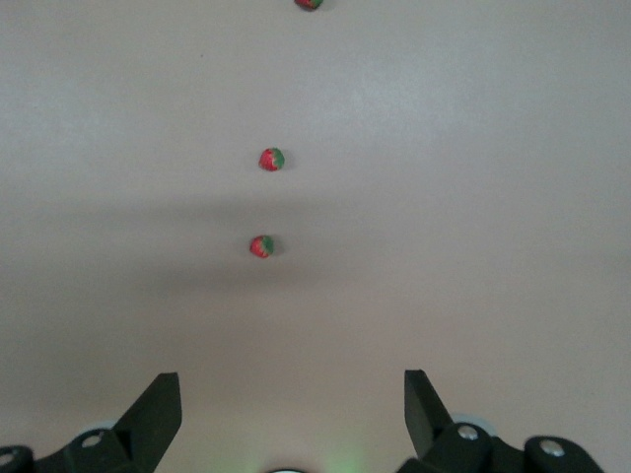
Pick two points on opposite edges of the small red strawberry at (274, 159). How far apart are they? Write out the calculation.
Actual size ≈ 3.4 cm
Edge pixels: (259, 159), (284, 159)
Size in the image = 284 - 259 = 25 px
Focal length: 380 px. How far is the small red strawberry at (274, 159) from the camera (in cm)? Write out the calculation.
Distance = focal length · actual size / size in the image = 380 · 3.4 / 25 = 51.7 cm
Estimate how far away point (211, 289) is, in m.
0.601
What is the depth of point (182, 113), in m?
0.534
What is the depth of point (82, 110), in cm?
53.5
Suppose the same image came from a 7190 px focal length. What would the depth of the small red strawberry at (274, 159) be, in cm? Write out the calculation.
Distance = focal length · actual size / size in the image = 7190 · 3.4 / 25 = 977.8 cm
